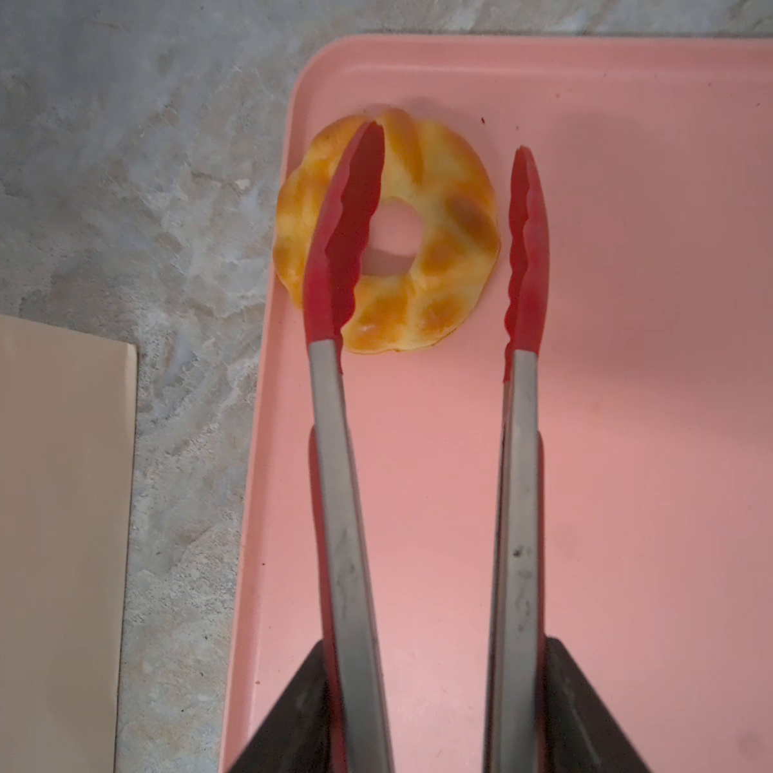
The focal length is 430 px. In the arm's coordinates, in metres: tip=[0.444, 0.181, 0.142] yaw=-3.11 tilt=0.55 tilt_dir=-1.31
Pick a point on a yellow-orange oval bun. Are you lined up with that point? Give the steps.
Yellow-orange oval bun: pixel (413, 307)
Spot straight below the gripper: (464, 547)
Error right in the image ≈ -0.020 m
Error up in the image ≈ 0.103 m
Image right, in the arm's axes = (cos(yaw), sin(yaw)) = (cos(-3.11), sin(-3.11)) = (-1.000, -0.032)
Image up, in the arm's axes = (-sin(yaw), cos(yaw)) = (0.032, -1.000)
Move = error right · image right + error up · image up = -0.020 · (-1.000, -0.032) + 0.103 · (0.032, -1.000) = (0.023, -0.102) m
Goal = tip + move = (0.444, 0.181) + (0.023, -0.102) = (0.467, 0.079) m
Length of the move = √(0.023² + (-0.102)²) = 0.105 m
Lined up (within 0.02 m)? 0.105 ≥ 0.02, so no
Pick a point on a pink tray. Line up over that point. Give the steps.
Pink tray: pixel (710, 149)
Spot straight below the gripper: (464, 547)
Error right in the image ≈ 0.116 m
Error up in the image ≈ 0.172 m
Image right, in the arm's axes = (cos(yaw), sin(yaw)) = (cos(-3.11), sin(-3.11)) = (-1.000, -0.032)
Image up, in the arm's axes = (-sin(yaw), cos(yaw)) = (0.032, -1.000)
Move = error right · image right + error up · image up = 0.116 · (-1.000, -0.032) + 0.172 · (0.032, -1.000) = (-0.110, -0.176) m
Goal = tip + move = (0.444, 0.181) + (-0.110, -0.176) = (0.334, 0.005) m
Length of the move = √((-0.110)² + (-0.176)²) = 0.208 m
Lined up already (within 0.02 m)? 0.208 ≥ 0.02, so no
